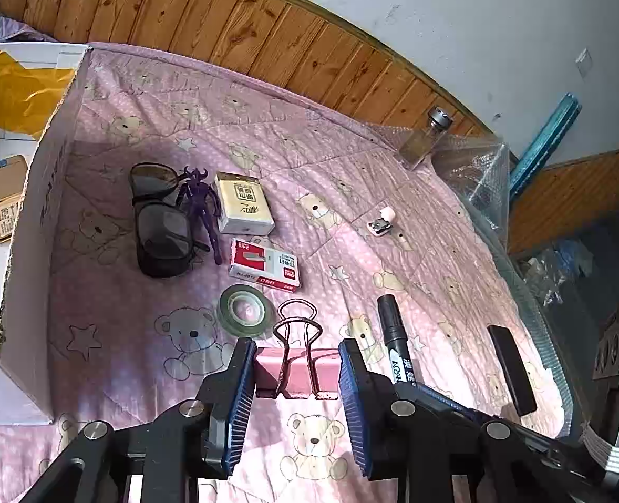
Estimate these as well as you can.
The image puts the pink quilt near x=150, y=306 at a depth of 23cm.
Seen from the camera, the surface at x=445, y=113 lies at a depth of 70cm.
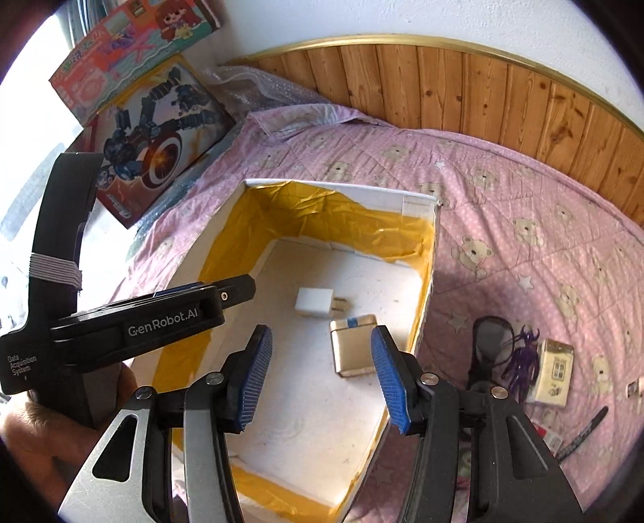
The image puts the wooden wall panel near x=483, y=89 at a depth of 30cm.
Seen from the camera, the quilt near x=523, y=181 lies at a depth of 33cm.
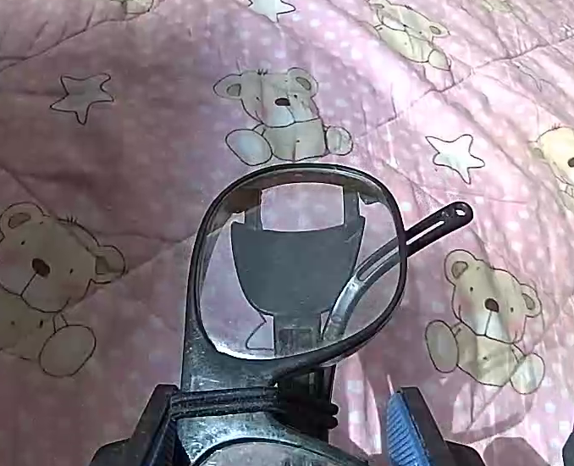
The image puts the bed near x=135, y=46 at a depth of 23cm.
Seen from the camera, the surface at x=365, y=13 lies at a depth of 29cm.
